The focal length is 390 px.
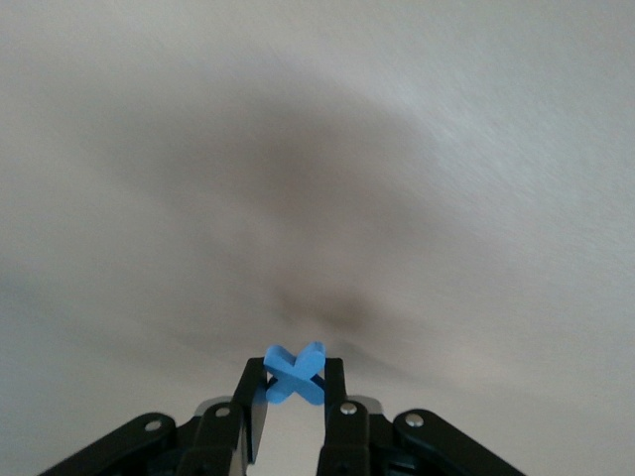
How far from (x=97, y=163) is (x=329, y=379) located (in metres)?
0.13

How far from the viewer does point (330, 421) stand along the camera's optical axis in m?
0.11

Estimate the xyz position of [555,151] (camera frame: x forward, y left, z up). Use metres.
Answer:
(0.140, -0.086, 0.032)

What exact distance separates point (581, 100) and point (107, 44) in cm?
17.6

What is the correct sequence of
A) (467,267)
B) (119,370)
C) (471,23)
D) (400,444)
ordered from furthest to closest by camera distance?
(119,370)
(467,267)
(471,23)
(400,444)

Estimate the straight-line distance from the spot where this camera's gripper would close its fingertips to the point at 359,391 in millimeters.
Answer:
31

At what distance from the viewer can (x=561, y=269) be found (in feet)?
0.49

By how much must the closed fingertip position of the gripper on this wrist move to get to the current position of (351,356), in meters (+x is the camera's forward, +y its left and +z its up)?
(0.005, -0.025, 0.008)

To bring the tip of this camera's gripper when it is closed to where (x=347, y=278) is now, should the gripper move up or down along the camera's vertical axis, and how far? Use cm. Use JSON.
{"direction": "up", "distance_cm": 4.4}

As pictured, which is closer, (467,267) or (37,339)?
(467,267)

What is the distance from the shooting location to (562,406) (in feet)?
0.54

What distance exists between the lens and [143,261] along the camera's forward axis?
167mm

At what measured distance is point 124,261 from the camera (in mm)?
168

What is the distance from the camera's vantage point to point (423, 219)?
5.94 inches

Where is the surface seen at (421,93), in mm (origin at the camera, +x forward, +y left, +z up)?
(139, -37, 53)

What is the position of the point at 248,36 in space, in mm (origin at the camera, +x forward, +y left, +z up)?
(140, 26, 75)

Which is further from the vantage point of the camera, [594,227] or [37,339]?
[37,339]

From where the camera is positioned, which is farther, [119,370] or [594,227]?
[119,370]

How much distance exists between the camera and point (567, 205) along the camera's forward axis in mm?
144

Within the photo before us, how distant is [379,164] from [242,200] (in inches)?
2.22

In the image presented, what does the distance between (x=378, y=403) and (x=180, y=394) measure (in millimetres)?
94

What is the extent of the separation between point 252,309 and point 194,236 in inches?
1.57

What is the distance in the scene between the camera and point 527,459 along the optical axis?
0.567ft

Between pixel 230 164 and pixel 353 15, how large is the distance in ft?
0.23

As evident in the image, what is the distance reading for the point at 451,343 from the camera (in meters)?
0.16

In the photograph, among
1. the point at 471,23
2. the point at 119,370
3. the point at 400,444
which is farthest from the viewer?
the point at 119,370

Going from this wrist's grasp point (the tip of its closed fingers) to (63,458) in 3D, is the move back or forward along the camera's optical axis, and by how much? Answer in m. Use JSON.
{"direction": "forward", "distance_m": 0.035}
